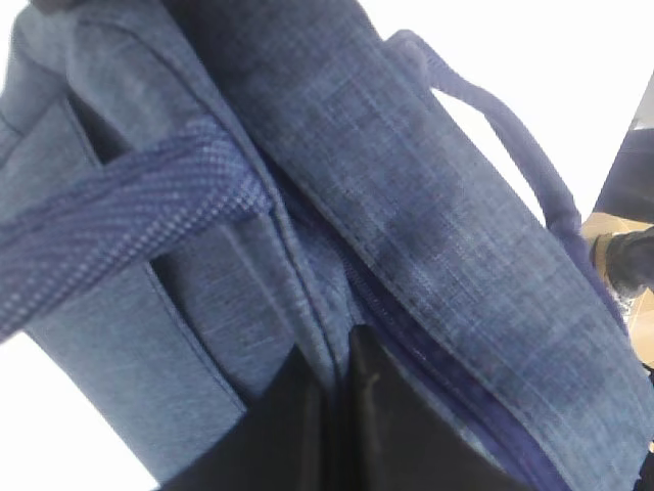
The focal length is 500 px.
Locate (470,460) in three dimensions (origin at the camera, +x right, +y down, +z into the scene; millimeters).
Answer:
(19, 31, 68)

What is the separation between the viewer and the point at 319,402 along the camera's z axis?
0.283 feet

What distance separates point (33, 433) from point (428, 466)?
9.43 inches

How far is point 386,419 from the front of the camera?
0.08 meters

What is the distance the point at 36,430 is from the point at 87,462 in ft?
0.10

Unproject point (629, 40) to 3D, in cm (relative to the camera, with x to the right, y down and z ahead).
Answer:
(27.7, -17.2, 46.3)

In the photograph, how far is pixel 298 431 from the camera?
0.247 ft

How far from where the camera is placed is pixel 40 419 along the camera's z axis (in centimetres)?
24.1

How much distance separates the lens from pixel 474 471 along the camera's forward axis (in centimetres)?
6.5

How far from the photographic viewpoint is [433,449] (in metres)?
0.07

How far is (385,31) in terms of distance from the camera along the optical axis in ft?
1.12

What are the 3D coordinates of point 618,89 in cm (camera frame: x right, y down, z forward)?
(26.0, -12.4, 45.2)

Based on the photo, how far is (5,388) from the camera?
236 millimetres

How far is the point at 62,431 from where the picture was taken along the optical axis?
0.803 feet
